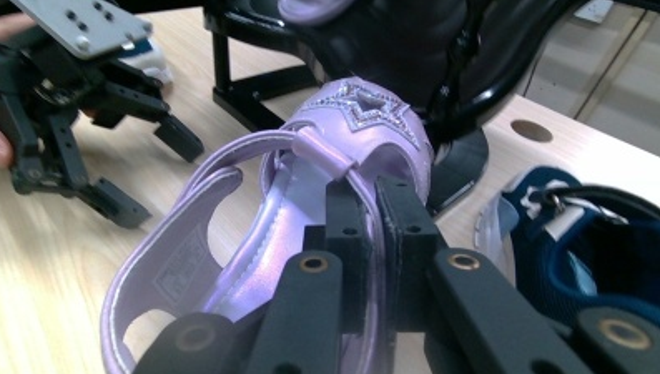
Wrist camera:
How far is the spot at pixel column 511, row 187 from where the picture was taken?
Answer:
The depth at the spot at pixel column 511, row 187 is 273 mm.
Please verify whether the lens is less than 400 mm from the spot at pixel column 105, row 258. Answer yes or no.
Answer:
Yes.
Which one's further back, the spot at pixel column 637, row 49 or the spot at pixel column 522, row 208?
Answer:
In terms of distance to the camera, between the spot at pixel column 637, row 49 and the spot at pixel column 522, row 208 the larger belongs to the spot at pixel column 637, row 49.
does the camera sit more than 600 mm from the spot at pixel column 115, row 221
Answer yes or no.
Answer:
No.
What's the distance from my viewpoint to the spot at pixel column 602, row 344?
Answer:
Relative to the camera, the spot at pixel column 602, row 344 sits at a depth of 51 mm.
